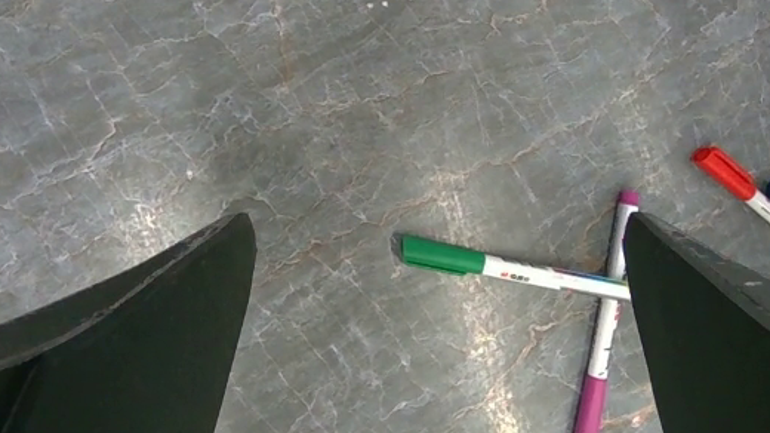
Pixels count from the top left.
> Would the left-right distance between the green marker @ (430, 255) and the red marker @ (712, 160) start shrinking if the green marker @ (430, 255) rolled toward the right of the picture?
yes
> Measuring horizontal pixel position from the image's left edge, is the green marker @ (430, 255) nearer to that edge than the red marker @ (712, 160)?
yes
